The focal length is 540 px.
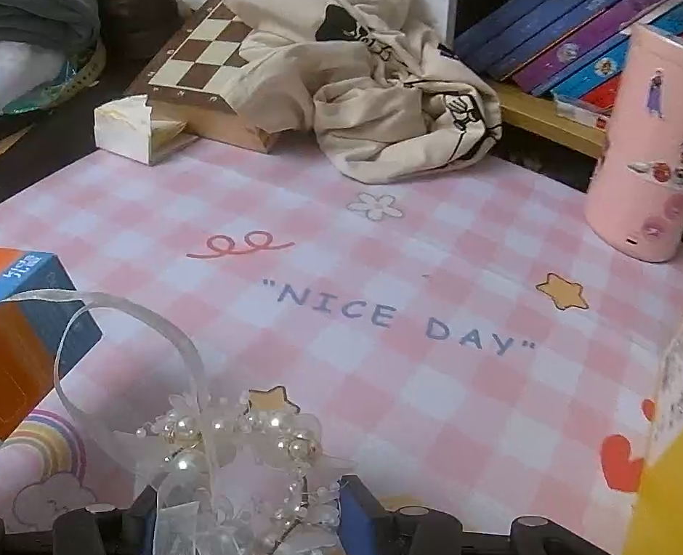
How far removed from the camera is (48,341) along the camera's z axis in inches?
6.56

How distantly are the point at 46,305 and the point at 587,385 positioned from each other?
26.4 cm

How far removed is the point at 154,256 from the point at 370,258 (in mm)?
137

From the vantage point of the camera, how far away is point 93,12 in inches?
17.38

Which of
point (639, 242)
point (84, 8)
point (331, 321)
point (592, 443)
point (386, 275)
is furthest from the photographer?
point (84, 8)

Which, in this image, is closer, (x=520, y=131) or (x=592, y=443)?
(x=592, y=443)

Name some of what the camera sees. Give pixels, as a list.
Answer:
- pearl ribbon ornament (243, 461)

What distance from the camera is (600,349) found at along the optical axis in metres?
0.297

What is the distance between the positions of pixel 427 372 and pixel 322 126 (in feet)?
0.791

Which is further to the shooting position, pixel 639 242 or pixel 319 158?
pixel 319 158

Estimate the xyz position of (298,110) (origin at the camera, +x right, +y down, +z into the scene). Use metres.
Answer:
(-0.031, -0.135, 0.423)

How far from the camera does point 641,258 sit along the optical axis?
0.376 meters

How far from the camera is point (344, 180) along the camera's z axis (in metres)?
0.419

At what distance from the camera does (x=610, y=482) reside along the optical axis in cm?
22.6

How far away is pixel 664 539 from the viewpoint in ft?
0.525

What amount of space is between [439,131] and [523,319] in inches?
7.50

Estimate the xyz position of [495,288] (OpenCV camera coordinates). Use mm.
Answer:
(96, 5, 329)

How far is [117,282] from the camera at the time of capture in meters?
0.310
